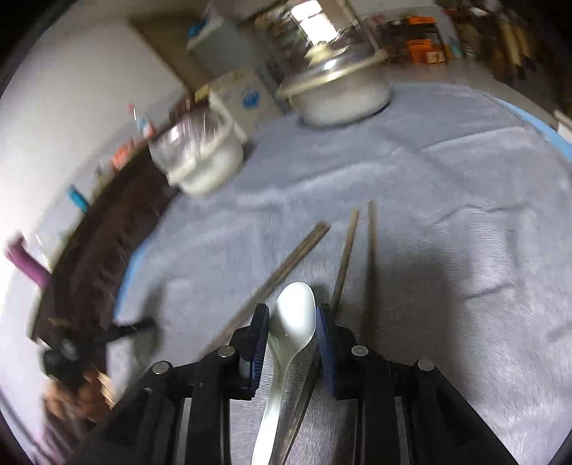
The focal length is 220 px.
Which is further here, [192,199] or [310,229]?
[192,199]

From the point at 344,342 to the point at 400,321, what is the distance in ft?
0.17

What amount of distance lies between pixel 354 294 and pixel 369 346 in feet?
0.12

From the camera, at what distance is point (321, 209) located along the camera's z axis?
8.17 inches

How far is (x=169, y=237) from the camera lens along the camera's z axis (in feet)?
1.27

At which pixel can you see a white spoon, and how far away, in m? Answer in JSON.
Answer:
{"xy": [291, 321], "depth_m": 0.126}

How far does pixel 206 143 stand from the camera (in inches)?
13.78

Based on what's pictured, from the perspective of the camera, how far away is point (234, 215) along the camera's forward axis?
11.51 inches

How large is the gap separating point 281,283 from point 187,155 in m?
0.32

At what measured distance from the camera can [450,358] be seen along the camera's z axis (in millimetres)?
86

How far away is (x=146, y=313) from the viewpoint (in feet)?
0.91

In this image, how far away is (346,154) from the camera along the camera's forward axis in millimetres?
244

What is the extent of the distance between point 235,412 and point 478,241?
0.21m

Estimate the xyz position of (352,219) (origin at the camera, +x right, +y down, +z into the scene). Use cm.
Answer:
(5.3, -2.8, 18.1)

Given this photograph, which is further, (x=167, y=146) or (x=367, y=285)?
(x=167, y=146)

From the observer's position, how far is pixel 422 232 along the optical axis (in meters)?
0.14

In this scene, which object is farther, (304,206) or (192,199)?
(192,199)

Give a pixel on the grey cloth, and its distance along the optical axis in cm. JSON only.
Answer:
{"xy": [446, 200], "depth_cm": 13.9}

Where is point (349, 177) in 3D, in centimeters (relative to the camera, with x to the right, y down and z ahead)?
(6.2, -7.8, 21.5)
